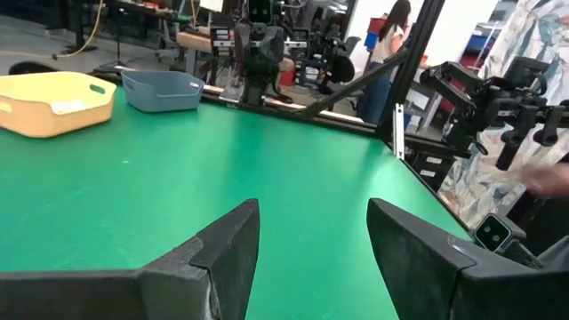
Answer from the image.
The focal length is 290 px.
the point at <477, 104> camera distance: 27 in
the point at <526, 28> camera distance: 64 in
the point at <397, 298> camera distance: 3 in
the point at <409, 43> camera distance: 27 in
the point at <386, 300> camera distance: 12 in
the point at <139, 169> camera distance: 15 in
